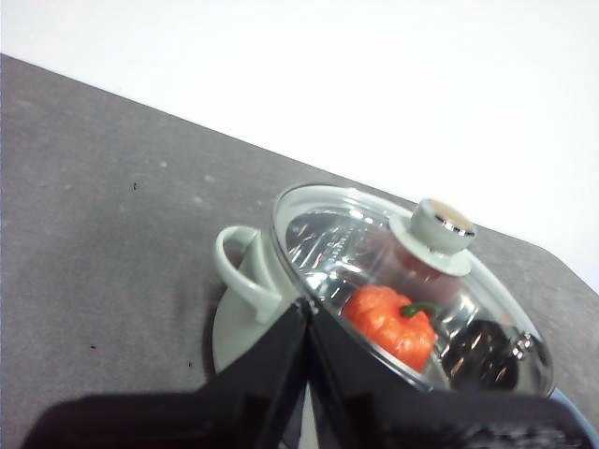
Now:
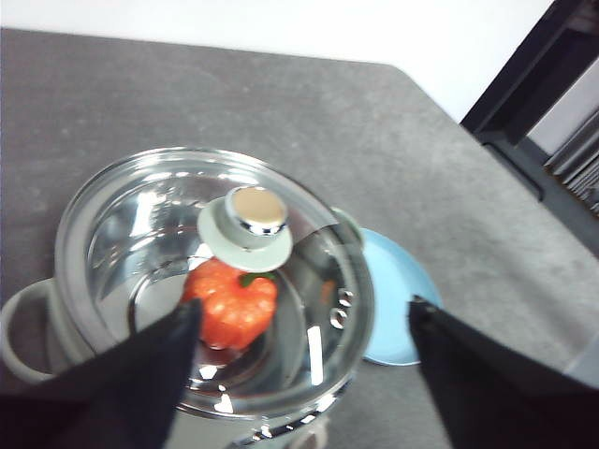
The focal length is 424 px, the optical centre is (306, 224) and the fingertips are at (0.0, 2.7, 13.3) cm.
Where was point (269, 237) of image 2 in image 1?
[457, 237]
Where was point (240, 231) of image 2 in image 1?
[433, 224]
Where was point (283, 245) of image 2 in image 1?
[463, 263]
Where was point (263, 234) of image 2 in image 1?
[453, 231]
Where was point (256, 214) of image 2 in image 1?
[449, 214]
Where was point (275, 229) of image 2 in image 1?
[463, 232]
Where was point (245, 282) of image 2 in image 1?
[407, 311]
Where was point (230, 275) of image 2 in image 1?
[394, 300]
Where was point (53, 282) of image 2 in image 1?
[261, 230]
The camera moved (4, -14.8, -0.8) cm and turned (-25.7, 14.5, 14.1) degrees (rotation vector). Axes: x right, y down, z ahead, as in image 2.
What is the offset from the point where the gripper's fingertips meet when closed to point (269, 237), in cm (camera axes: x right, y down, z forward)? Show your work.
In image 1: (457, 237)
Lens distortion: small
With the camera's turn undone = (457, 237) rotated by (25.7, -14.5, -14.1) degrees = (327, 14)
Shift in y = 14 - 237 = -223 px
Pixels from centre = 14 - 224 = -210 px
Depth = (focal length * move down - pixels from centre * move ahead) / shift = (424 * (-14.8) - (-210) * (-0.8)) / (-223) = (-6275.2 - 168) / (-223) = -6443.2 / (-223) = 28.9 cm
Right of the camera = (x - centre x) * depth / focal length = (269 - 306) * 28.9 / 424 = -2.5 cm
Down from the camera = (y - centre y) * depth / focal length = (237 - 224) * 28.9 / 424 = 0.9 cm
Offset = (right, down, depth) - fingertips = (-2.5, 0.9, 28.9) - (0.0, 2.7, 13.3) = (-2.5, -1.8, 15.6) cm
Would closing now pinch that exact spot? no
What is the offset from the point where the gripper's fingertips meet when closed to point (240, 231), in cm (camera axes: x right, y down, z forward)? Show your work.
In image 1: (433, 224)
Lens distortion: small
With the camera's turn undone = (433, 224) rotated by (25.7, -14.5, -14.1) degrees = (301, 4)
Shift in y = 4 - 231 = -227 px
Pixels from centre = 4 - 224 = -220 px
Depth = (focal length * move down - pixels from centre * move ahead) / shift = (424 * (-14.8) - (-220) * (-0.8)) / (-227) = (-6275.2 - 176) / (-227) = -6451.2 / (-227) = 28.4 cm
Right of the camera = (x - centre x) * depth / focal length = (240 - 306) * 28.4 / 424 = -4.4 cm
Down from the camera = (y - centre y) * depth / focal length = (231 - 224) * 28.4 / 424 = 0.5 cm
Offset = (right, down, depth) - fingertips = (-4.4, 0.5, 28.4) - (0.0, 2.7, 13.3) = (-4.4, -2.2, 15.1) cm
Would closing now pinch that exact spot? no
